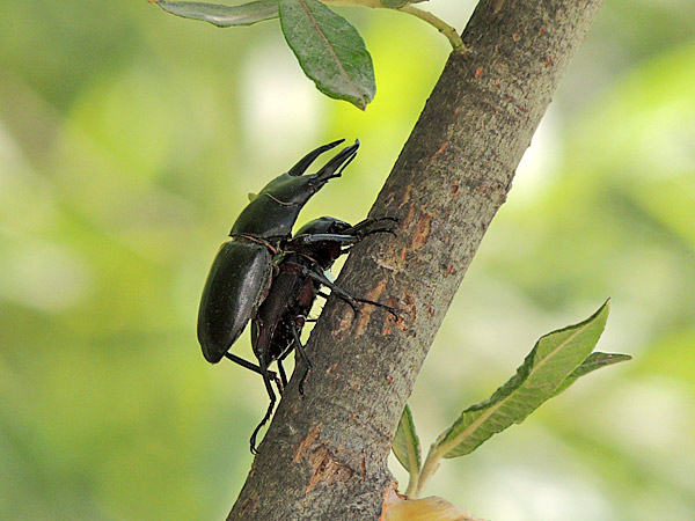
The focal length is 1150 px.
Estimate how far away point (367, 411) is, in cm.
21.0
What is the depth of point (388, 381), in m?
0.211
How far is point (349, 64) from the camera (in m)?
0.211
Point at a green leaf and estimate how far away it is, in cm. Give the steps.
Pixel: (525, 387)
Edge pixels: (441, 456), (608, 301)
Apparent span = √((608 - 441)² + (456 - 301)²) = 228 px
Actual span ≈ 4.6 cm
Depth = focal length · actual span / apparent span = 1150 · 4.6 / 228 = 23.2 cm
